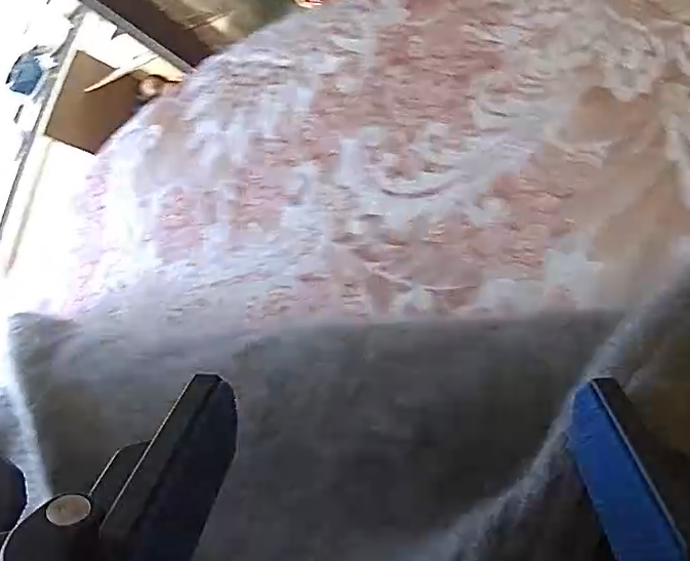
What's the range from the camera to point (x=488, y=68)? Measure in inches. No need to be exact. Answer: About 9 in.
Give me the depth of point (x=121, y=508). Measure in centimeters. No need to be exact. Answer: About 8 cm.
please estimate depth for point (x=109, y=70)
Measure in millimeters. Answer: About 1638 mm.
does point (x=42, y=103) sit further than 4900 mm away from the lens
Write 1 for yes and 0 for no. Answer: 0
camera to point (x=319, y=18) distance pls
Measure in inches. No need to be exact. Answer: About 12 in.
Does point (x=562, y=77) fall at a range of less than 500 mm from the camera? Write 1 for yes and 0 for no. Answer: 1
